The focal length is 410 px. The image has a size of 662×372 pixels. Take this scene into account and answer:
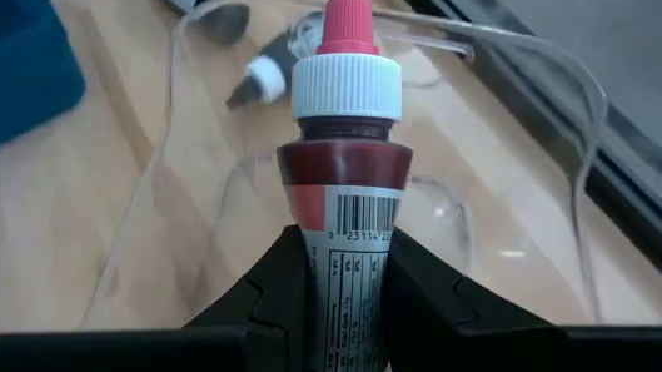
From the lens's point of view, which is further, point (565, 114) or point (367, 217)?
point (565, 114)

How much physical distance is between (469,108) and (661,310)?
161 mm

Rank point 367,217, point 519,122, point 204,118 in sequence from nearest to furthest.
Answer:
1. point 367,217
2. point 204,118
3. point 519,122

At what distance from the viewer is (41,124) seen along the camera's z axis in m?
0.250

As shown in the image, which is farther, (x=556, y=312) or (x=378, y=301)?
(x=556, y=312)

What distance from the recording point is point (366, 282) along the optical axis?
0.084 metres

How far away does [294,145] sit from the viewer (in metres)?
0.089

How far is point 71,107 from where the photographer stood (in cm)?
25.6

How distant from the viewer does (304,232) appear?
8.9 cm

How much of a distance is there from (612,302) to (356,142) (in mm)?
227

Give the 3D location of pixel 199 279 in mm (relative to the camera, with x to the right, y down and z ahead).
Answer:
(-71, 50, 216)

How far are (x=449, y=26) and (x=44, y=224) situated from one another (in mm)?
306

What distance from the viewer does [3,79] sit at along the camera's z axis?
0.679 ft

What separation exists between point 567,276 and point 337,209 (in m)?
0.210

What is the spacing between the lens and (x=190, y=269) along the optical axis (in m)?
0.218

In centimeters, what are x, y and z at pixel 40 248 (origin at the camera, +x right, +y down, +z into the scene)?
(-16.0, 3.4, 21.5)

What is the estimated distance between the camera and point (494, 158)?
0.894 ft

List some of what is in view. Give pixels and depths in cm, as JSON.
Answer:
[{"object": "bottle", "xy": [343, 169], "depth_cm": 8.4}, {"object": "bin", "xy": [537, 94], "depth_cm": 28.1}]
